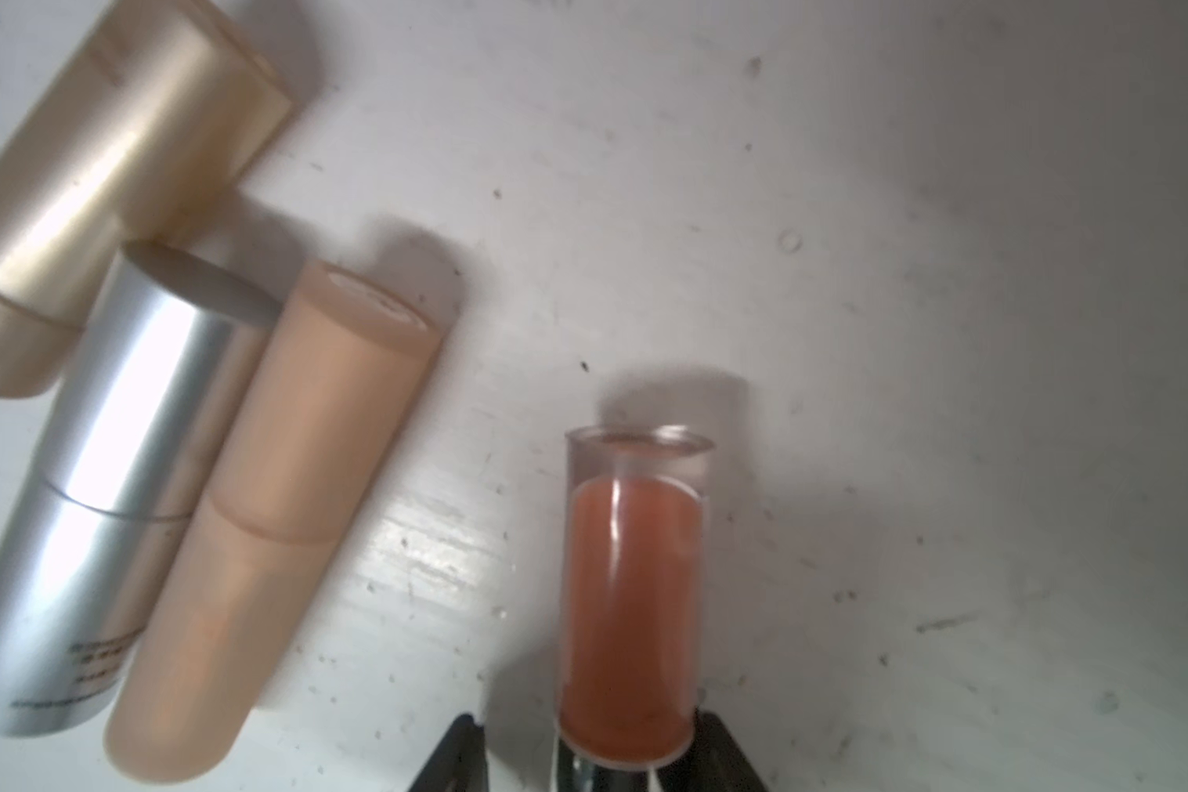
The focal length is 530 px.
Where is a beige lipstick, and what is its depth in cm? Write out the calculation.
Location: (282, 528)
Endpoints: (160, 782), (379, 290)
Apparent size = sqrt((379 - 160)**2 + (782 - 290)**2) = 539 px
Actual size ~ 8.3 cm
Distance = focal length * actual size / apparent size = 530 * 8.3 / 539 = 8.2 cm
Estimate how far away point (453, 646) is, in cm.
9.7
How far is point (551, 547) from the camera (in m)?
0.093
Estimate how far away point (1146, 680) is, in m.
0.091
